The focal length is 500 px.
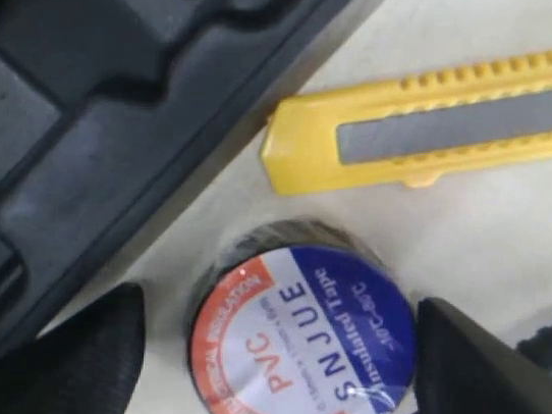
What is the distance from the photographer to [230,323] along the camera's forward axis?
0.111 metres

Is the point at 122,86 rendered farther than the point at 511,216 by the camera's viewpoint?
No

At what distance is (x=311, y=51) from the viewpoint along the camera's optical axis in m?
0.098

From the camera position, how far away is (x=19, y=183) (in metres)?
0.096

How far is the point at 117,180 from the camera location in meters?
0.095

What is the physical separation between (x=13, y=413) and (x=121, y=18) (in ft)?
0.238

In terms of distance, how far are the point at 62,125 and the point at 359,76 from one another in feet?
0.213

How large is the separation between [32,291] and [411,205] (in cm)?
8.7

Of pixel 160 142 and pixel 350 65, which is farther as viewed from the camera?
pixel 350 65

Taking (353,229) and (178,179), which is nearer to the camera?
(178,179)

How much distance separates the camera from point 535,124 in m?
0.116

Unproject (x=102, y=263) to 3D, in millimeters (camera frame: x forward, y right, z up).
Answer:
(99, -34, -11)

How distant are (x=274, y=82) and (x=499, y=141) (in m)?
0.057

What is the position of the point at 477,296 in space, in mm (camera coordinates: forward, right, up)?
(131, 52, -23)

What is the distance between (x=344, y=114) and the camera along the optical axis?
11.1 centimetres

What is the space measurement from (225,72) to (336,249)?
0.044 m

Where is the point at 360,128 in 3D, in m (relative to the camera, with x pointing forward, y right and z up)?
(0.112, 0.019, 0.017)

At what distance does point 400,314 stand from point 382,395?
0.065 ft

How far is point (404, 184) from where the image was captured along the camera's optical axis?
123 mm

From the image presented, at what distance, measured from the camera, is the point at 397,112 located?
0.112m

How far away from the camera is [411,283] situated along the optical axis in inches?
5.09
